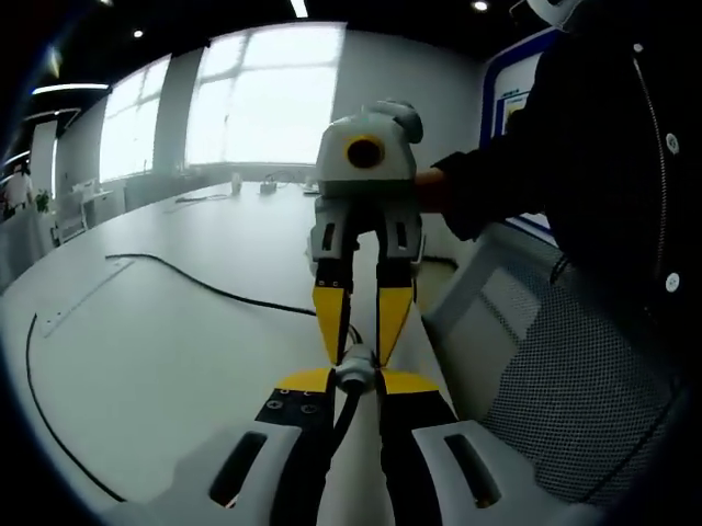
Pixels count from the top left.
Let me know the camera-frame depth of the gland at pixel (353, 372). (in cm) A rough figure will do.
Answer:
11 cm
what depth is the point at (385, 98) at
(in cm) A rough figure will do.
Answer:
187 cm
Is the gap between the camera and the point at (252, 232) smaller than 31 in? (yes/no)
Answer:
yes
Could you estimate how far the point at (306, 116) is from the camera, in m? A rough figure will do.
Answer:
2.01 m
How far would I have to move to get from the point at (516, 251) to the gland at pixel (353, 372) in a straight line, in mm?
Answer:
224 mm
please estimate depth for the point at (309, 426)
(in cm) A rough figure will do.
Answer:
6 cm
